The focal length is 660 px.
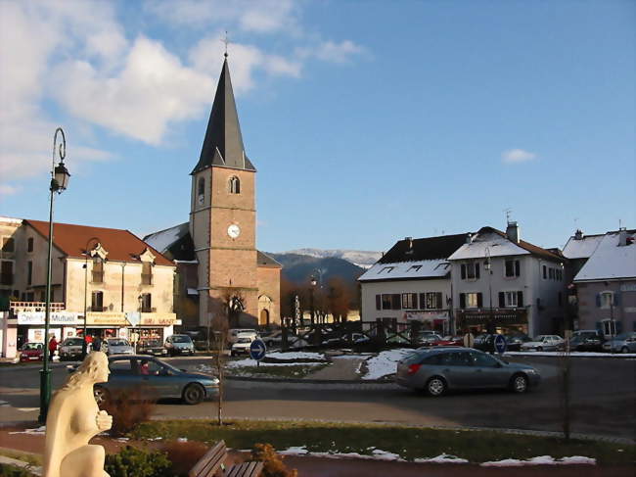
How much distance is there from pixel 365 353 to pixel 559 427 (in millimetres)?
20611

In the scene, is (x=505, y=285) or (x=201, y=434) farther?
(x=505, y=285)

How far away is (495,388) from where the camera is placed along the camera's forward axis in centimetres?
1909

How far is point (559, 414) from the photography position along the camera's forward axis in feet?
48.5

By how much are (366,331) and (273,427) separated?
83.4 ft

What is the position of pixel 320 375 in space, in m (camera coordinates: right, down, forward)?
(0.09, 5.16, 24.73)

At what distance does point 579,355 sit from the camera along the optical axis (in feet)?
129

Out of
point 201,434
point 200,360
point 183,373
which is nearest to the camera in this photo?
point 201,434

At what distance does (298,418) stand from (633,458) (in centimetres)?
682

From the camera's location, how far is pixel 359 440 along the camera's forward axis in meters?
11.4

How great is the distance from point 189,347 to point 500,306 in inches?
1176

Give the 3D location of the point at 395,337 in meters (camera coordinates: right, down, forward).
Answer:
(4.34, 5.52, 36.66)

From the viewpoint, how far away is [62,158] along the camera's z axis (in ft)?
54.4

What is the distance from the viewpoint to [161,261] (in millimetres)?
68375

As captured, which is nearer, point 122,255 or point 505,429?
point 505,429

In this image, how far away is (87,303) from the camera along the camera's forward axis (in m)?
60.8

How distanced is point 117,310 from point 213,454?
58.2 meters

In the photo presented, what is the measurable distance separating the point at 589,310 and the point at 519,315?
6756 mm

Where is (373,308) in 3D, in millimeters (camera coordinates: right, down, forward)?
(6140, 7715, 72938)

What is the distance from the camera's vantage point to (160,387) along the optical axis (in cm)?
1756

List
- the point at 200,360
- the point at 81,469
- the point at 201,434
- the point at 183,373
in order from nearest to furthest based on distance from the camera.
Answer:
the point at 81,469
the point at 201,434
the point at 183,373
the point at 200,360

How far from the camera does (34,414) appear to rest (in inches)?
627

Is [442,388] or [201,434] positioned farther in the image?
[442,388]
